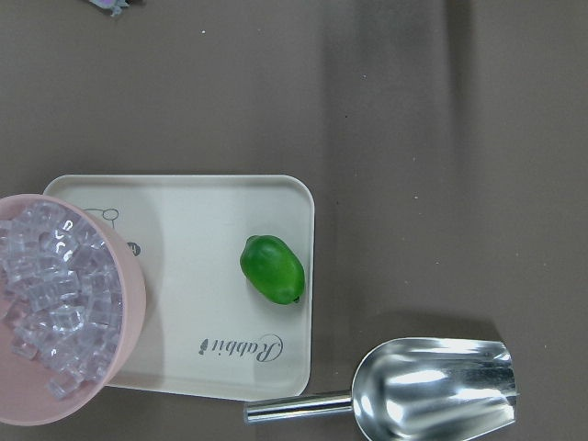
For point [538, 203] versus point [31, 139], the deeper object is point [31, 139].
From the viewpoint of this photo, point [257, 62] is 17 inches away.
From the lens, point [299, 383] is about 16 inches away.
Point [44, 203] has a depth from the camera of 15 inches.
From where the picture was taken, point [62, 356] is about 16 inches away.
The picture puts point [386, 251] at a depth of 16 inches.
